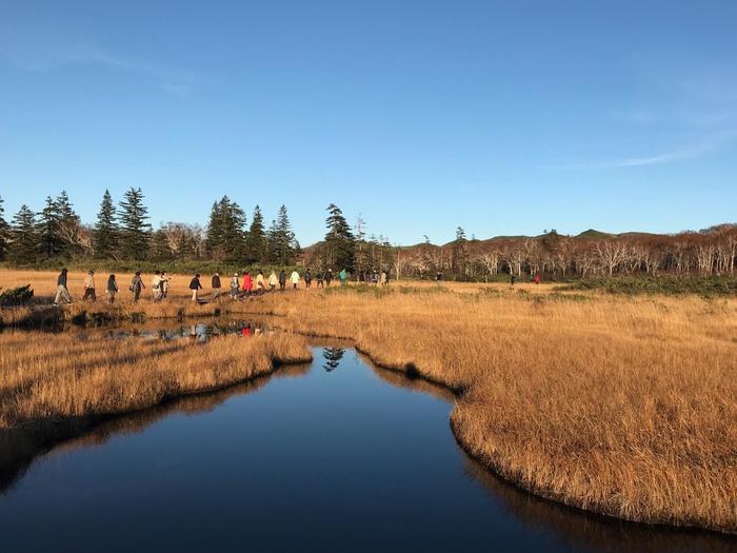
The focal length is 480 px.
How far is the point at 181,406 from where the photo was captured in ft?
37.8

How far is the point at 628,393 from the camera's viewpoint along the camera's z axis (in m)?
9.52

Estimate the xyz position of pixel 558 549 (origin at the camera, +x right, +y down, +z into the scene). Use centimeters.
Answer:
(241, 346, 604)

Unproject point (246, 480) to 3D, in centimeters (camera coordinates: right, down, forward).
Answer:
(-197, 331, 771)

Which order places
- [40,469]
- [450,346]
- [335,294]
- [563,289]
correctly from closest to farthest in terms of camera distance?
[40,469], [450,346], [335,294], [563,289]

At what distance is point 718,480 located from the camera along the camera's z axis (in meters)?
6.10

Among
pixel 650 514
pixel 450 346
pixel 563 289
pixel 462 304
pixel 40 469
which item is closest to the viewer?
pixel 650 514

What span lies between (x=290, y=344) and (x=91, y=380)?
7.55 m

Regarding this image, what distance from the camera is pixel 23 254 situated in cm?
7269

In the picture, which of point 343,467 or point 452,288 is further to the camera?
point 452,288

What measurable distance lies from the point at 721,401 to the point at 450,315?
50.4 ft

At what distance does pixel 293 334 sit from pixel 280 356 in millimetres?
3227

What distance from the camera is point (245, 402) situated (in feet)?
39.8

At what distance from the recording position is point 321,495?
23.9ft

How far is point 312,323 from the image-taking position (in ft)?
78.7

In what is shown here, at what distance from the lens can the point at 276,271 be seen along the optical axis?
220ft

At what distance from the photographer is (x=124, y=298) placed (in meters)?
29.6

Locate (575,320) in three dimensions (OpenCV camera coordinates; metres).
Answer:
(8.91, 1.90, 20.48)

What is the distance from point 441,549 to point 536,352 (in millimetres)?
8951

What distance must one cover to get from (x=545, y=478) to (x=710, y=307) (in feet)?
70.8

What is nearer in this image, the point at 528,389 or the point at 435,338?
the point at 528,389

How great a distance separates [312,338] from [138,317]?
9.99 meters

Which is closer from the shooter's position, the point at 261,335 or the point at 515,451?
the point at 515,451
